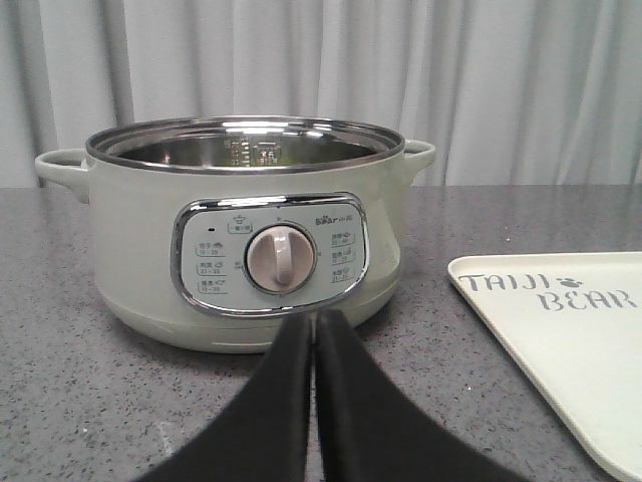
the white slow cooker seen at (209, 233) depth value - 282 millimetres
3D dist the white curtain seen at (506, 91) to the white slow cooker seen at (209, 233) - 611 millimetres
